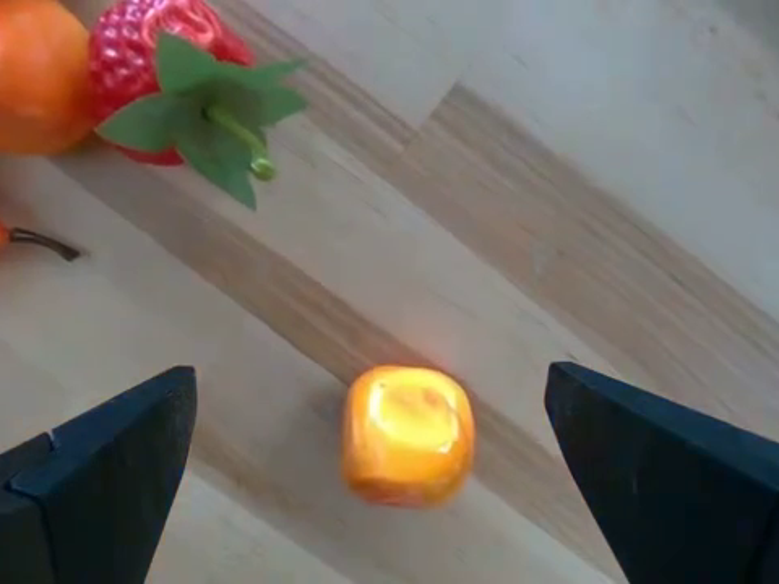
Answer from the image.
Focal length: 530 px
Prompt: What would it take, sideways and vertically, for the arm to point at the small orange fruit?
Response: Right by 0.5 centimeters, down by 0.8 centimeters.

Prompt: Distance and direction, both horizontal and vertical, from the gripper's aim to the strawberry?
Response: Left by 3.6 centimeters, up by 6.1 centimeters.

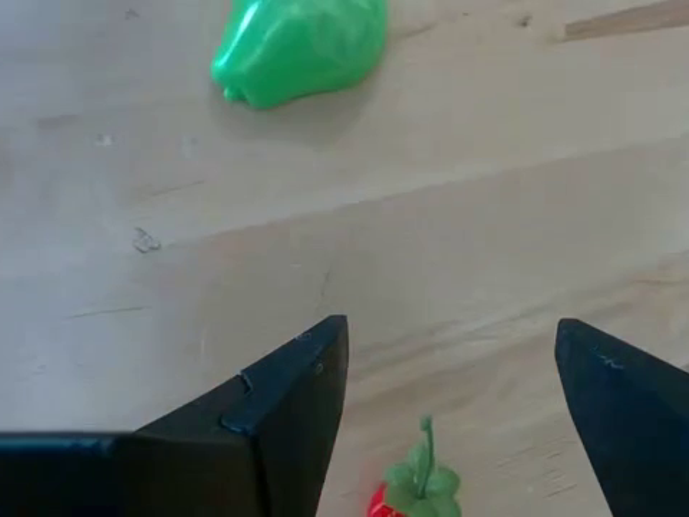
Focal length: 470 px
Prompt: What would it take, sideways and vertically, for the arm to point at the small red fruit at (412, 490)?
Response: Left by 0.9 centimeters, down by 6.4 centimeters.

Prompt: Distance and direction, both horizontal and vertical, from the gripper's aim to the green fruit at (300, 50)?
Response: Left by 4.3 centimeters, up by 6.8 centimeters.

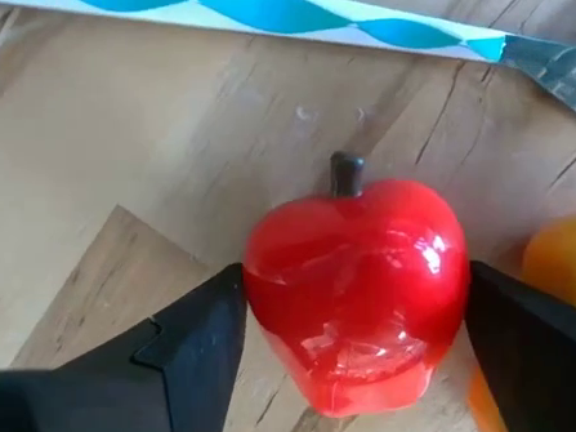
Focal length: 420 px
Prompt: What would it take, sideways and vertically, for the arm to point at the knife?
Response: Right by 1.0 centimeters, up by 5.9 centimeters.

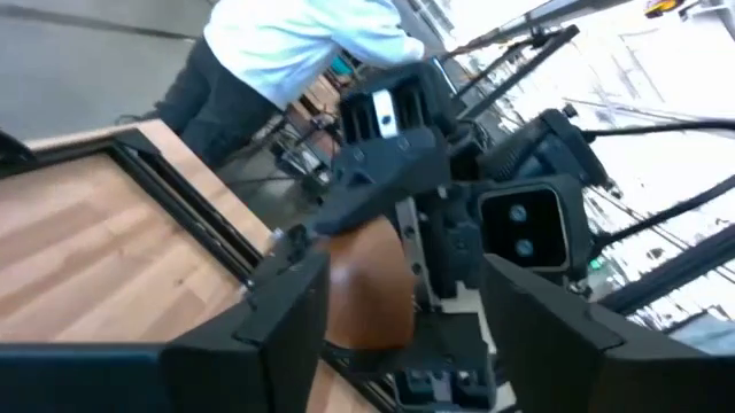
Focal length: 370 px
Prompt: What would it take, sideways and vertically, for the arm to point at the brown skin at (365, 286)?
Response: Left by 1.2 centimeters, down by 1.6 centimeters.

